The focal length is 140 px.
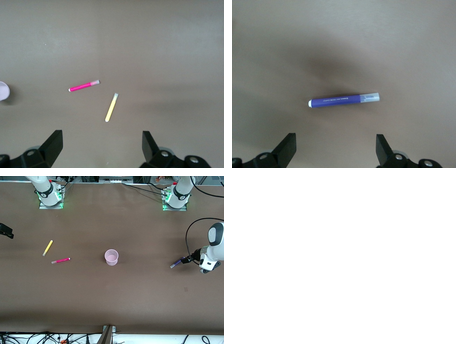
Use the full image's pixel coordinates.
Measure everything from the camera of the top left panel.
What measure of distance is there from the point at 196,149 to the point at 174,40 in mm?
507

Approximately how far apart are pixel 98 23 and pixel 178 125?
552 millimetres

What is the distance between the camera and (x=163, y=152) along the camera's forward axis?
0.349ft

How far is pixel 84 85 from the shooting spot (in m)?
0.570

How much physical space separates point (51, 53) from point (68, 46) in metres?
0.076

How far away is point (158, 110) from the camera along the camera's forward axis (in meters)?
0.589

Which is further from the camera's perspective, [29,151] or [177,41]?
[177,41]

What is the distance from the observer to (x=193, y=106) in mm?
583

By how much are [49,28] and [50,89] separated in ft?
0.807

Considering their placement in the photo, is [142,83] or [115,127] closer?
[142,83]

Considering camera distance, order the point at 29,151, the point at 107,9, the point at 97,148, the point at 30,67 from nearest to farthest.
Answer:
the point at 29,151, the point at 107,9, the point at 30,67, the point at 97,148

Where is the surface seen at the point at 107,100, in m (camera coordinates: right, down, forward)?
(-0.021, 0.069, 0.583)

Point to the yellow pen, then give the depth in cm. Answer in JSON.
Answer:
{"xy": [111, 107], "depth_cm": 58.4}

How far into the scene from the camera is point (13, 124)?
608 millimetres

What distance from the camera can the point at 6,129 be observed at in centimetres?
61.3

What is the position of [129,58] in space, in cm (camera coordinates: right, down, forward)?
(6.7, -10.7, 55.0)

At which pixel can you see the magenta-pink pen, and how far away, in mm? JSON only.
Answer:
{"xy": [84, 85], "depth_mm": 570}

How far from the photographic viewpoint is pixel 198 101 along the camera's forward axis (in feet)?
1.900

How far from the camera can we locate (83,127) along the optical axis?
0.608m

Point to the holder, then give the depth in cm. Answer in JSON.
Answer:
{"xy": [3, 91], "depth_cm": 55.1}
